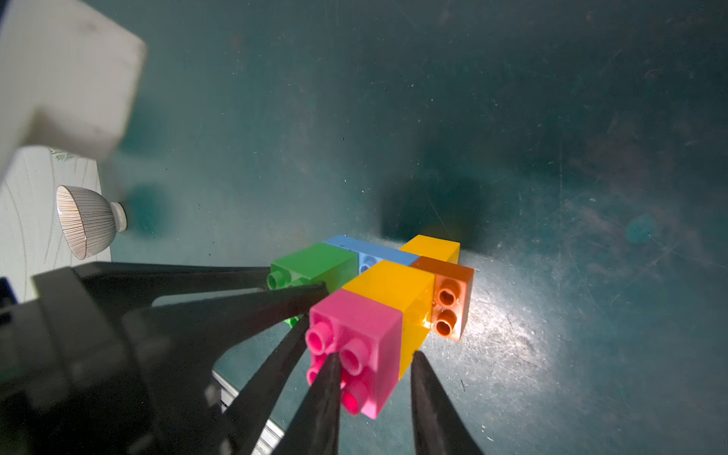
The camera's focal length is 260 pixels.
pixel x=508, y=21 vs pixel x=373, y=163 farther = pixel x=373, y=163
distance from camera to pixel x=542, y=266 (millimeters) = 158
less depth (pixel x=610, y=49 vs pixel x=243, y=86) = pixel x=610, y=49
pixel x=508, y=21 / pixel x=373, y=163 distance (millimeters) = 113
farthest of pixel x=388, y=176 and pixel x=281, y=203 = pixel x=281, y=203
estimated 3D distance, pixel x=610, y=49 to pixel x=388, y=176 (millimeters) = 135
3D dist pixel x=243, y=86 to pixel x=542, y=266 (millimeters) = 294
